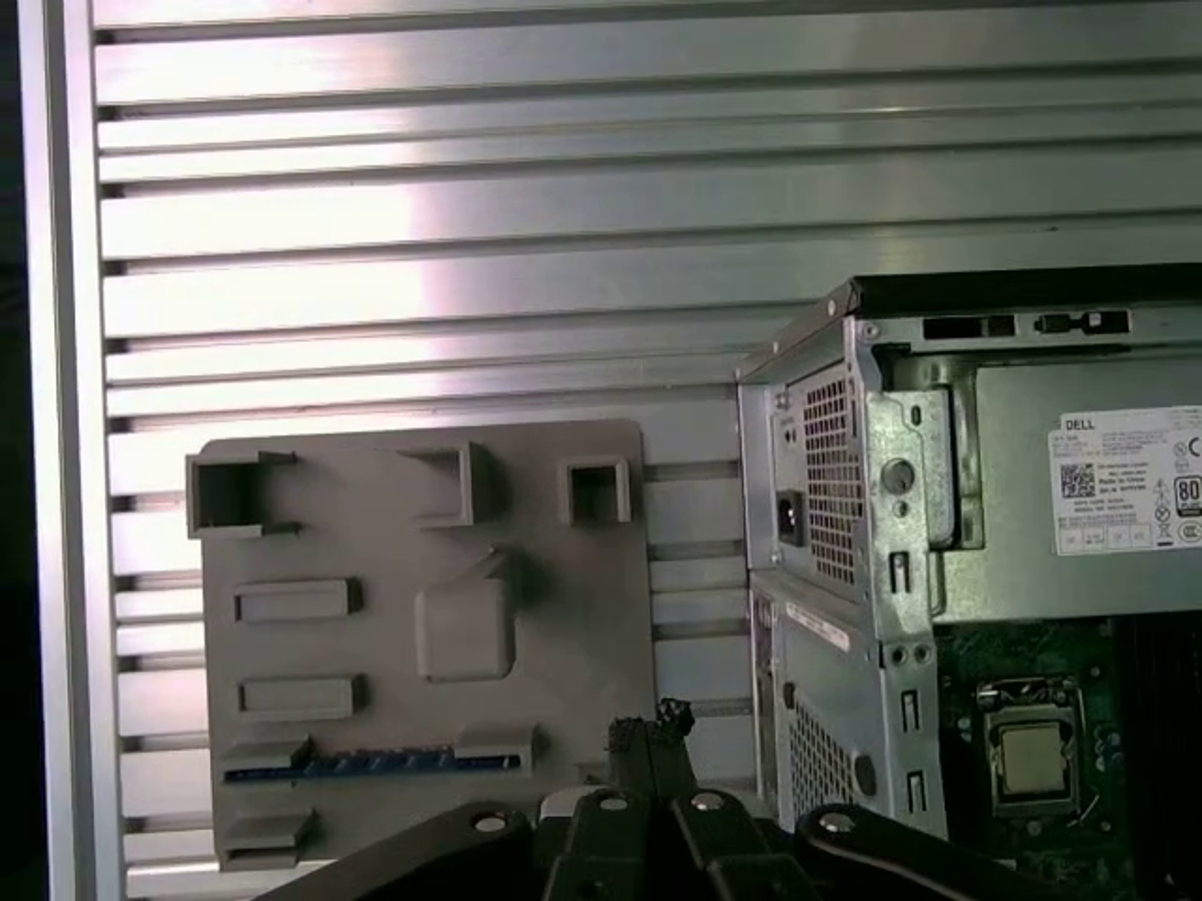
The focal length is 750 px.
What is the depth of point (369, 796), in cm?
36.0
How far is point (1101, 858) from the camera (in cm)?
35.7
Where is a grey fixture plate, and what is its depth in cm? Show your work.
Location: (566, 565)
Endpoints: (205, 656), (650, 628)
Apparent size = √((650 - 205)² + (656 - 628)²) = 446 px
True size ≈ 21.8 cm
Distance from the camera = focal length · true size / apparent size = 750 · 21.8 / 446 = 36.7 cm
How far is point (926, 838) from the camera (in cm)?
9.8
